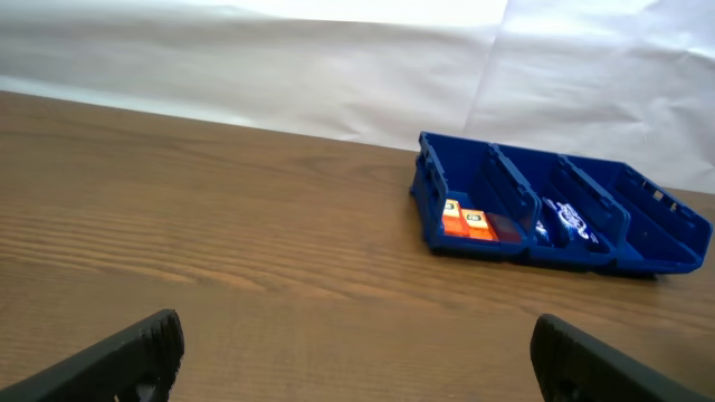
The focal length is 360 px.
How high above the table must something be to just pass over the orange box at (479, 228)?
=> About 1.4 inches.
